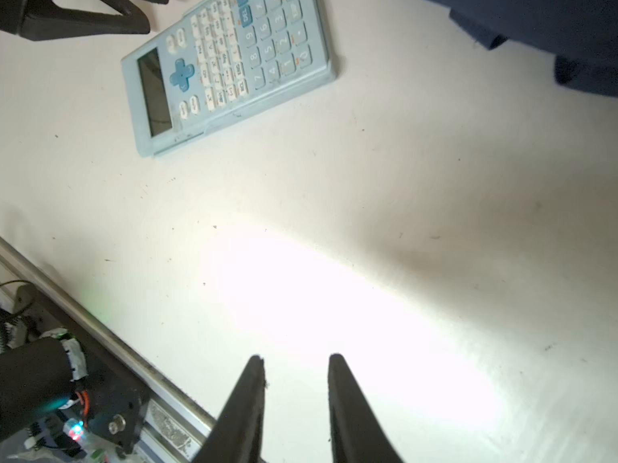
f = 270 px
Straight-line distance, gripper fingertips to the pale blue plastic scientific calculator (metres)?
Close to 0.169 m.
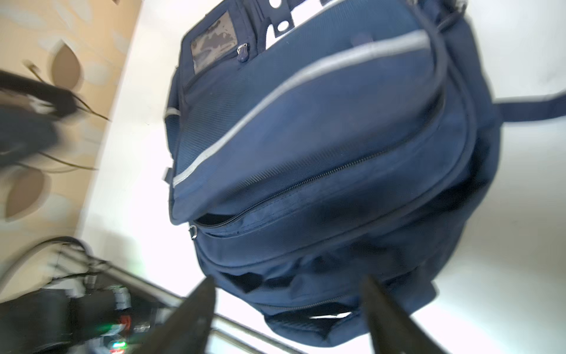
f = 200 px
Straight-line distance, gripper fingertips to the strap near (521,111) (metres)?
Close to 0.263 m.
